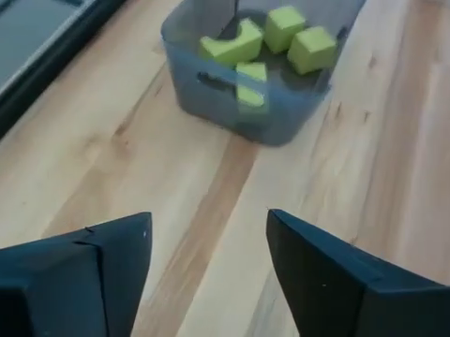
Guess how far the dark grey bin at <206, 80> is from the lens. 9.4 inches
